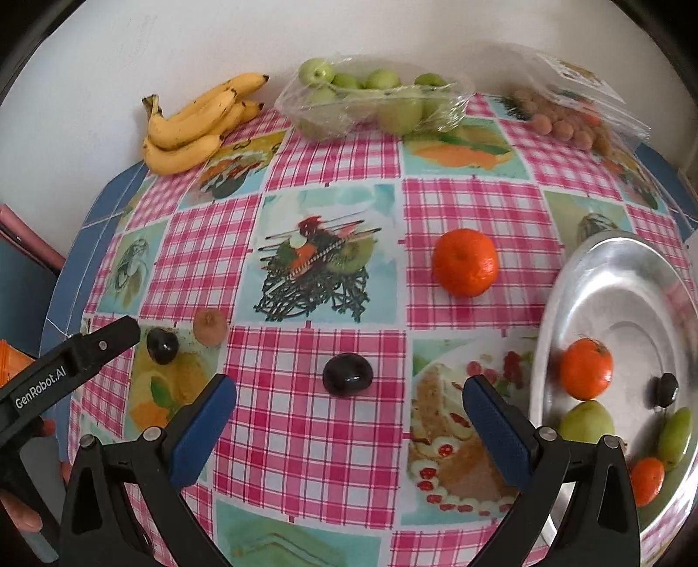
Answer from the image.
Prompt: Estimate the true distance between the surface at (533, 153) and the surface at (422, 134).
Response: Somewhere around 11.6 centimetres.

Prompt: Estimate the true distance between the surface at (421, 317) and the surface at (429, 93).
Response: Somewhere around 18.7 centimetres.

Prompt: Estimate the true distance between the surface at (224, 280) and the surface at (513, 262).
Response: Somewhere around 21.5 centimetres.

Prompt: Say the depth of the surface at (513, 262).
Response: That's 15.6 centimetres.

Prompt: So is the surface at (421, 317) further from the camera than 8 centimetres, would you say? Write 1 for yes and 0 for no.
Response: 1

